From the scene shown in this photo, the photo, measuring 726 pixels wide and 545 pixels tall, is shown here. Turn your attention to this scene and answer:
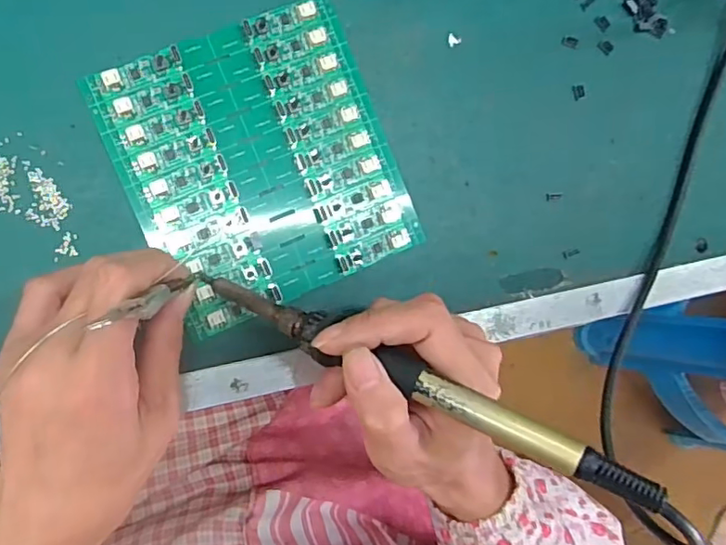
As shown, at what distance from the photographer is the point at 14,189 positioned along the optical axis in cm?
25.6

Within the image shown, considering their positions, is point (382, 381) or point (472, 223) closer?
point (382, 381)

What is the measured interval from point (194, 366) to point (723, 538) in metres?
0.954

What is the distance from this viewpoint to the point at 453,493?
29.2cm

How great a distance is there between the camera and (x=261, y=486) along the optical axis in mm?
383

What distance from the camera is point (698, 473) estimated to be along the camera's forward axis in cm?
140.5

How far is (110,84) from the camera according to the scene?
26.7 cm

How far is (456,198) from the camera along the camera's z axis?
12.86 inches

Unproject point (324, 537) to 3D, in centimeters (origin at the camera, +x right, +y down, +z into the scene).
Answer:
(-2.8, 18.4, 39.3)

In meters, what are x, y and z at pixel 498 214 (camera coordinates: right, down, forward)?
(0.072, -0.031, 0.334)

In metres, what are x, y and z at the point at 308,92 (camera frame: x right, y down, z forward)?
(-0.030, -0.093, 0.300)

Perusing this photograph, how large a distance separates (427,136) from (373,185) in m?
0.042

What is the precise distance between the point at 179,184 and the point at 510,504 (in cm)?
23.5

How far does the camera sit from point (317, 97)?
30.2cm

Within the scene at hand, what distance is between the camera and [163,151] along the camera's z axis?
0.277 meters

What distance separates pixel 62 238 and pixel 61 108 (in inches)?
2.48

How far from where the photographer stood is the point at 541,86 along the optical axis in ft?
1.128

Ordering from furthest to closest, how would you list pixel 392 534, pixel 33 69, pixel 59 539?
pixel 392 534 → pixel 33 69 → pixel 59 539

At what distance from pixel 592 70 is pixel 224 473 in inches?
13.87

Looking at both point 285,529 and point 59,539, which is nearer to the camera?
point 59,539

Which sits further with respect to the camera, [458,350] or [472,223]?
[472,223]

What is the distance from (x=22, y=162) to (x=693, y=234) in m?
0.376

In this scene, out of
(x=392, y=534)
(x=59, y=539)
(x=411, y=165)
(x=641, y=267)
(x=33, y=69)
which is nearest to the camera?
(x=59, y=539)
